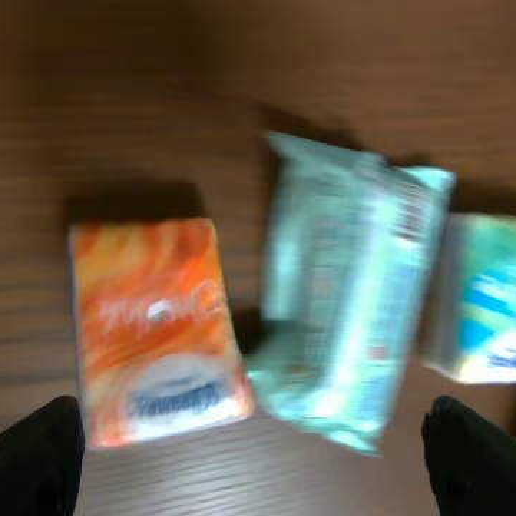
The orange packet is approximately 5.2 cm in width.
